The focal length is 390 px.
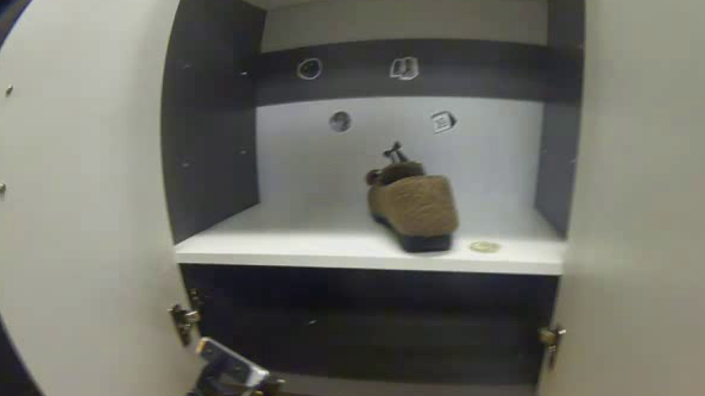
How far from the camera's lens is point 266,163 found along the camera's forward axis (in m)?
0.695

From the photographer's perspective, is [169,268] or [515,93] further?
[515,93]

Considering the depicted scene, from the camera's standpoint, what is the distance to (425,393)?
0.398 metres

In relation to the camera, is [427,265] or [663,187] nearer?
[663,187]

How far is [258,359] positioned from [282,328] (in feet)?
0.297

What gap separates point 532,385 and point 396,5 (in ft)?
2.340

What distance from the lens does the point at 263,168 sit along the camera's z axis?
0.699 metres

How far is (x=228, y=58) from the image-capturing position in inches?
22.43

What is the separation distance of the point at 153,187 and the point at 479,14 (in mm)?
564

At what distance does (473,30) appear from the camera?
57.2 centimetres

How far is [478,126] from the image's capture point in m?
0.595

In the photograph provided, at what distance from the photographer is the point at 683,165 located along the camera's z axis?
0.488ft

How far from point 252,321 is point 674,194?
64.0 cm

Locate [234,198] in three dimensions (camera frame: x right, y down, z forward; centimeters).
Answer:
(-20.0, -0.9, 62.7)

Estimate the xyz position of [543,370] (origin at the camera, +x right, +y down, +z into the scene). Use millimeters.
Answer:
(225, 232, 367)

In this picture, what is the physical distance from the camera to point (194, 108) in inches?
19.72

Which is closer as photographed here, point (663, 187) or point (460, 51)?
point (663, 187)
